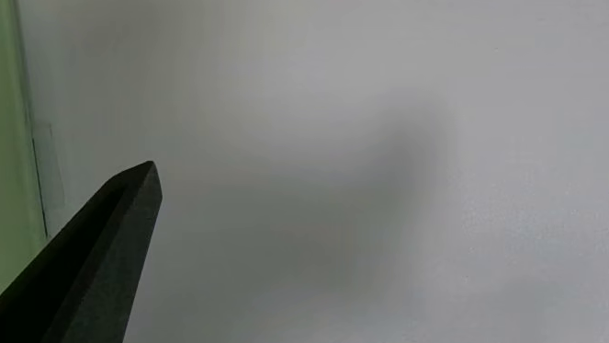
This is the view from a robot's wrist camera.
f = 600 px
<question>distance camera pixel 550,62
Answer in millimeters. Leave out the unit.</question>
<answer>220</answer>
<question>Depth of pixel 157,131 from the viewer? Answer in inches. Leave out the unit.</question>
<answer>8.7</answer>
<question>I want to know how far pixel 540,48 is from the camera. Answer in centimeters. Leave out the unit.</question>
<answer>22.1</answer>
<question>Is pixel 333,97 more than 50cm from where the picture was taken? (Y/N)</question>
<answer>N</answer>
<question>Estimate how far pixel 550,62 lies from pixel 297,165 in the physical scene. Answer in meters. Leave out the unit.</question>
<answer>0.102</answer>
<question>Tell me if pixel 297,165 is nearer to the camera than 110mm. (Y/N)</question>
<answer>N</answer>
